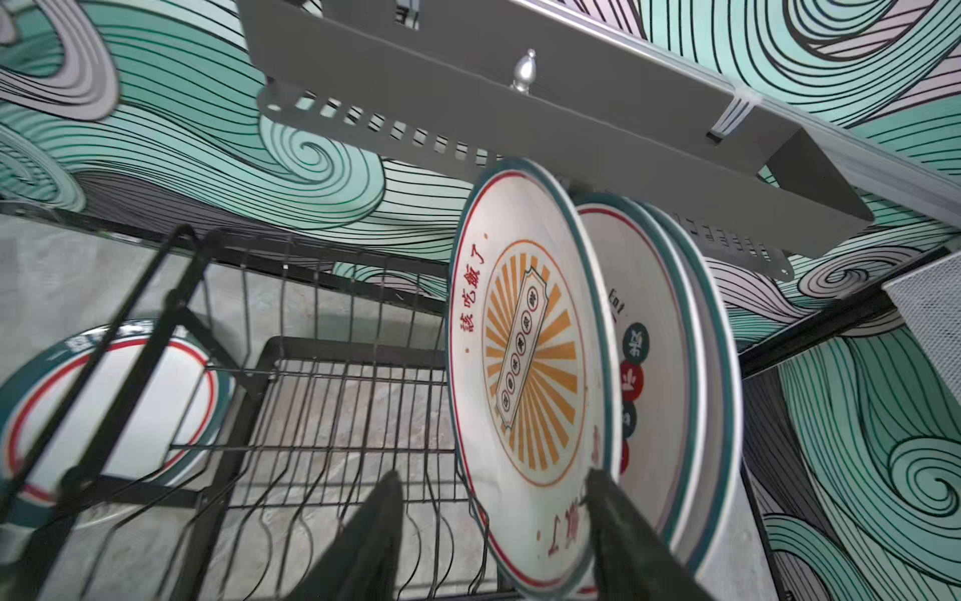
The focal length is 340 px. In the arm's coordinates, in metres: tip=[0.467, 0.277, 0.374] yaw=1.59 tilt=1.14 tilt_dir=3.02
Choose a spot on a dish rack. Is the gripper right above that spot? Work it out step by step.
Dish rack: pixel (338, 414)
Where the gripper would land: (396, 551)
Error right in the image ≈ -0.094 m
Error up in the image ≈ 0.127 m
Image right, in the arm's axes = (cos(yaw), sin(yaw)) = (cos(1.59), sin(1.59)) = (-0.019, 1.000)
Image up, in the arm's axes = (-sin(yaw), cos(yaw)) = (-1.000, -0.019)
Move = error right · image right + error up · image up = -0.094 · (-0.019, 1.000) + 0.127 · (-1.000, -0.019) = (-0.125, -0.096) m
New position = tip + move = (0.467, 0.277) + (-0.125, -0.096) = (0.342, 0.181) m
Distance to move = √((-0.125)² + (-0.096)²) = 0.158 m
Lined up (within 0.02 m)? 0.158 ≥ 0.02, so no
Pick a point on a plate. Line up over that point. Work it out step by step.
Plate: pixel (535, 397)
Where the gripper would land: (396, 551)
Error right in the image ≈ 0.042 m
Error up in the image ≈ 0.053 m
Image right, in the arm's axes = (cos(yaw), sin(yaw)) = (cos(1.59), sin(1.59)) = (-0.019, 1.000)
Image up, in the arm's axes = (-sin(yaw), cos(yaw)) = (-1.000, -0.019)
Move = error right · image right + error up · image up = 0.042 · (-0.019, 1.000) + 0.053 · (-1.000, -0.019) = (-0.054, 0.041) m
New position = tip + move = (0.467, 0.277) + (-0.054, 0.041) = (0.413, 0.318) m
Distance to move = √((-0.054)² + 0.041²) = 0.068 m
Already lined up (within 0.02 m)? 0.068 ≥ 0.02, so no
